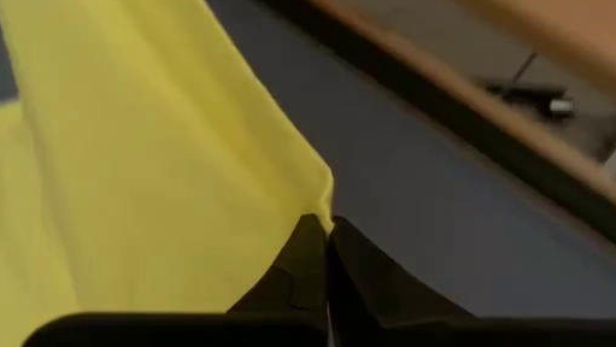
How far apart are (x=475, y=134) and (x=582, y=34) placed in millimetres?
84

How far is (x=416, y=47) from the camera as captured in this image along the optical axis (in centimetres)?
28.1

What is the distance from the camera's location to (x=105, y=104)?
0.510ft

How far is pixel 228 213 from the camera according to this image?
144mm

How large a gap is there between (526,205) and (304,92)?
16.4 centimetres

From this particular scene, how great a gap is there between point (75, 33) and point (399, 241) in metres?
0.210

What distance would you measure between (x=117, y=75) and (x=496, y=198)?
0.230 meters

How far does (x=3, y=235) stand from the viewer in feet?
0.828

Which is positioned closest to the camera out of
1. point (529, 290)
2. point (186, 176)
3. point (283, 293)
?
point (283, 293)

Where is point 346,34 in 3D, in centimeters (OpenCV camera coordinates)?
(2.8, -10.2, 28.7)

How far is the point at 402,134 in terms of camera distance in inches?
10.73

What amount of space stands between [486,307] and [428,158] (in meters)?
0.097

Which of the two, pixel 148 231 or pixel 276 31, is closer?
pixel 148 231

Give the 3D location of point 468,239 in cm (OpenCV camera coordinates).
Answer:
(10.0, 4.1, 25.1)

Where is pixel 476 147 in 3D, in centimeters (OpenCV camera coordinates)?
(11.1, -1.7, 26.5)

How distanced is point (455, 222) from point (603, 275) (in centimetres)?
8.7

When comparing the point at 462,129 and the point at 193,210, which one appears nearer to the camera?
the point at 193,210

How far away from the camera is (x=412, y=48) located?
11.00 inches

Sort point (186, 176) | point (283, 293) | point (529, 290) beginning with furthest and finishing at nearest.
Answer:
point (529, 290) → point (186, 176) → point (283, 293)

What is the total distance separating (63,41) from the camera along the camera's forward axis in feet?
0.513

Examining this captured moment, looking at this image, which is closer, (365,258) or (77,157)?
(365,258)

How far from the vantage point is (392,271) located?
7.3 cm

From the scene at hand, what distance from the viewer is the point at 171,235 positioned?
156 millimetres
